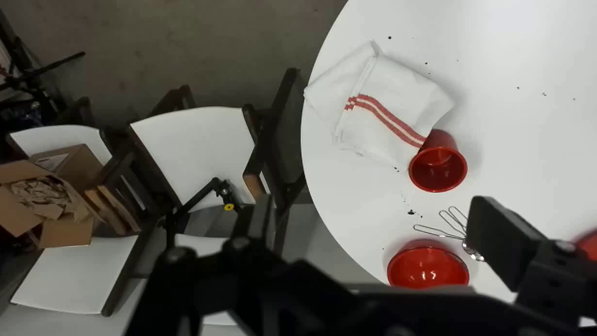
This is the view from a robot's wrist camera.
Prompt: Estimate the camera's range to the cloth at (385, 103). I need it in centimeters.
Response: ~59cm

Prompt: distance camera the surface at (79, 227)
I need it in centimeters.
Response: ~140cm

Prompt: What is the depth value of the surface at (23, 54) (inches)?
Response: ~67in

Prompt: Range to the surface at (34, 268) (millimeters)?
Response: ~1440mm

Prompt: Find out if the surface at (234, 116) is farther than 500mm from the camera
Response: Yes

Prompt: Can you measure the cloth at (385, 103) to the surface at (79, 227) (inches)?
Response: ~52in

